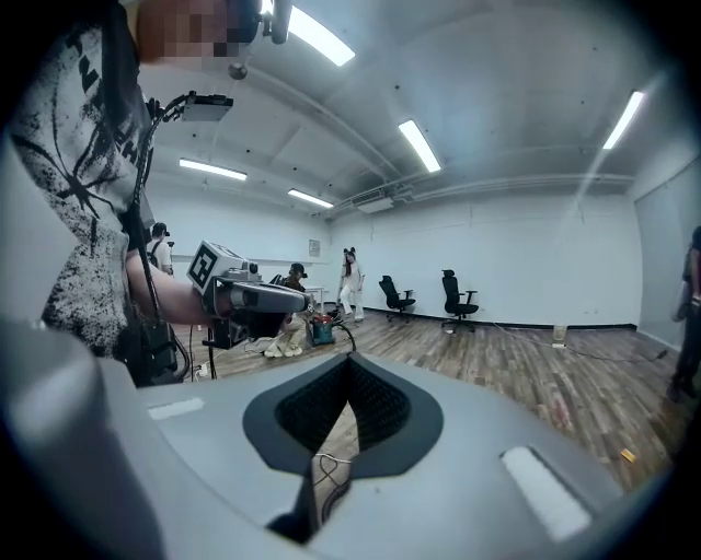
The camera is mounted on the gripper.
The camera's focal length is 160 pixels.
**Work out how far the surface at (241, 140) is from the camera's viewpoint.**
7.1 feet

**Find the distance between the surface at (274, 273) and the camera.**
14.3 feet

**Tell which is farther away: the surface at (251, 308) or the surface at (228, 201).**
The surface at (228, 201)

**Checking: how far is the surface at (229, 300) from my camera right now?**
0.7 feet

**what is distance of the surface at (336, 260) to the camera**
18.0 feet

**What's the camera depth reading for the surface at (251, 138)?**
7.2 feet

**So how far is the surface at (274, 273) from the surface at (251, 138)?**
10.6 feet

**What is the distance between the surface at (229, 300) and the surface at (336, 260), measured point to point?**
17.5 feet

